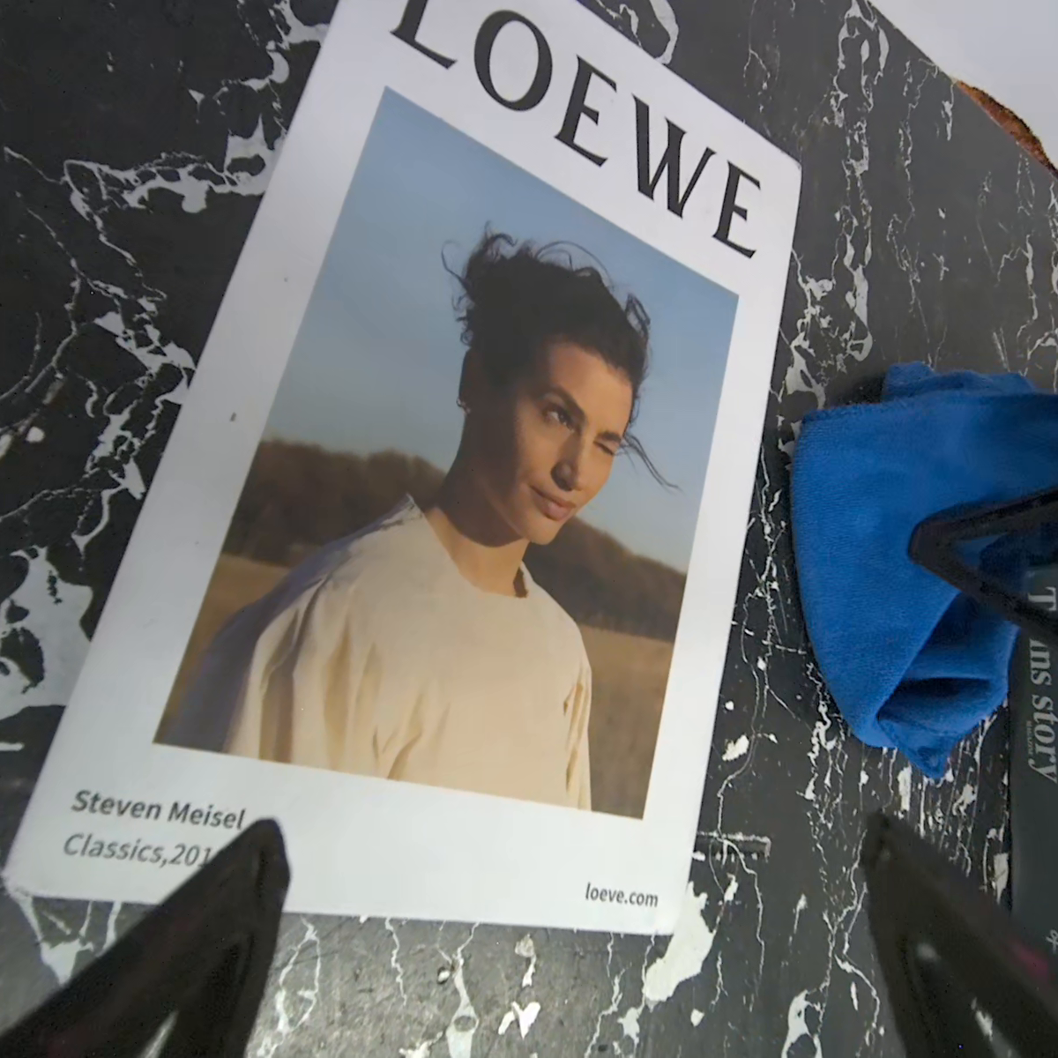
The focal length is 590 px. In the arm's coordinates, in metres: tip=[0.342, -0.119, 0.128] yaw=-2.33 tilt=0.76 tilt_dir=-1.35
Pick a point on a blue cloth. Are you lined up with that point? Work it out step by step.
Blue cloth: pixel (964, 438)
Going straight down, the gripper lands at: (420, 727)
Gap right in the picture ≈ 0.206 m
Gap up in the picture ≈ 0.102 m
Picture right, in the arm's axes = (cos(yaw), sin(yaw)) = (cos(-2.33), sin(-2.33)) = (-0.688, -0.725)
Picture up, in the arm's axes = (-sin(yaw), cos(yaw)) = (0.725, -0.688)
Move = gap right × picture right + gap up × picture up = 0.206 × (-0.688, -0.725) + 0.102 × (0.725, -0.688) = (-0.068, -0.220) m
Target = tip + move = (0.342, -0.119) + (-0.068, -0.220) = (0.274, -0.339) m
Distance to move = √((-0.068)² + (-0.220)²) = 0.230 m
Lined up (within 0.02 m)? 0.230 ≥ 0.02, so no
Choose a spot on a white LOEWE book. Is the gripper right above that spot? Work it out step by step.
White LOEWE book: pixel (406, 655)
Going straight down, the gripper lands at: (420, 727)
Gap right in the picture ≈ -0.006 m
Gap up in the picture ≈ 0.022 m
Picture right, in the arm's axes = (cos(yaw), sin(yaw)) = (cos(-2.33), sin(-2.33)) = (-0.688, -0.725)
Picture up, in the arm's axes = (-sin(yaw), cos(yaw)) = (0.725, -0.688)
Move = gap right × picture right + gap up × picture up = -0.006 × (-0.688, -0.725) + 0.022 × (0.725, -0.688) = (0.020, -0.011) m
Target = tip + move = (0.342, -0.119) + (0.020, -0.011) = (0.362, -0.130) m
Distance to move = √(0.020² + (-0.011)²) = 0.023 m
Lined up (within 0.02 m)? 0.023 ≥ 0.02, so no
